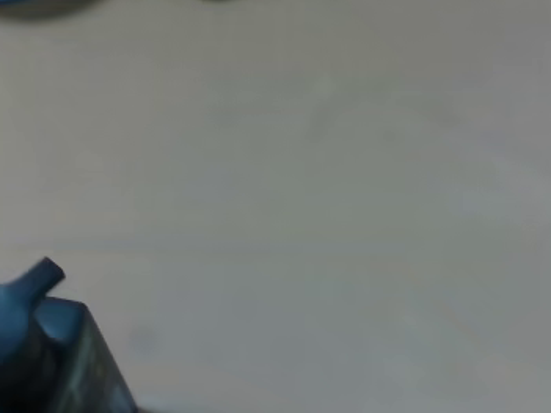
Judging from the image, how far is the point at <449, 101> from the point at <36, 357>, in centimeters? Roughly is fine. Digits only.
29
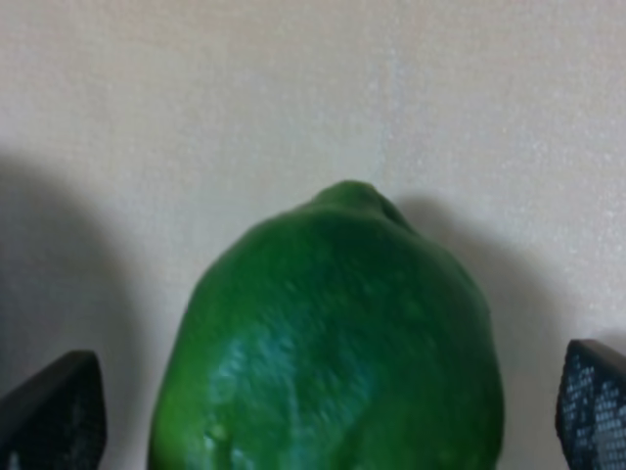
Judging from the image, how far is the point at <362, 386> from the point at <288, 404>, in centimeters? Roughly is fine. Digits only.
1
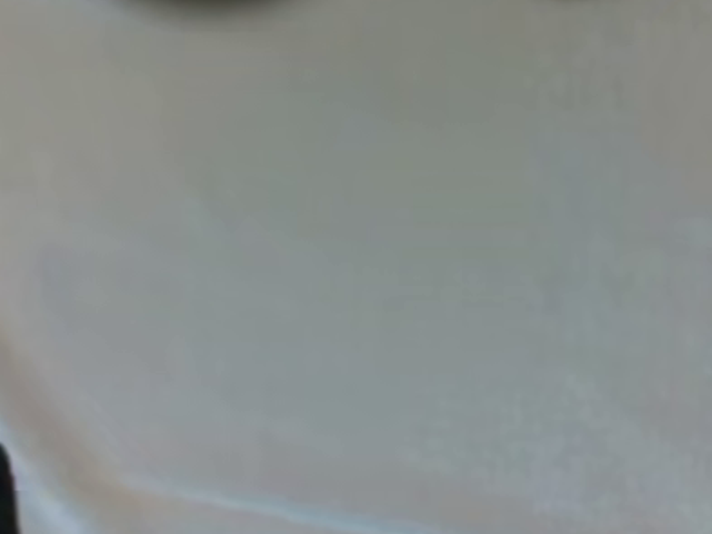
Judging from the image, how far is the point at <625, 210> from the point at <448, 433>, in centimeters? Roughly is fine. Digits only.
9
